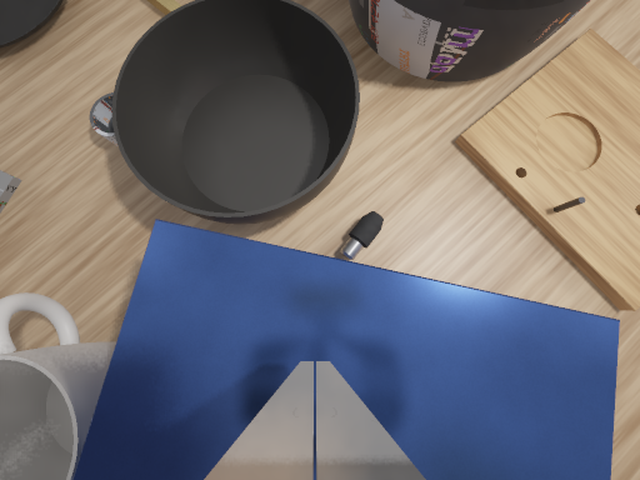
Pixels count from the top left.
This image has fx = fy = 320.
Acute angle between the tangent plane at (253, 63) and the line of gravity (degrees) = 32
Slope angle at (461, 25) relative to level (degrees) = 87
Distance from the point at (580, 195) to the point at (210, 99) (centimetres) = 27.5
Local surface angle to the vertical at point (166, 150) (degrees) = 28
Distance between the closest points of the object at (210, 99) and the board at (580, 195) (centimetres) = 8.1
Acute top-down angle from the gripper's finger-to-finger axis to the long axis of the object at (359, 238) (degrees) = 52
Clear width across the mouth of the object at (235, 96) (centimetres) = 14.0
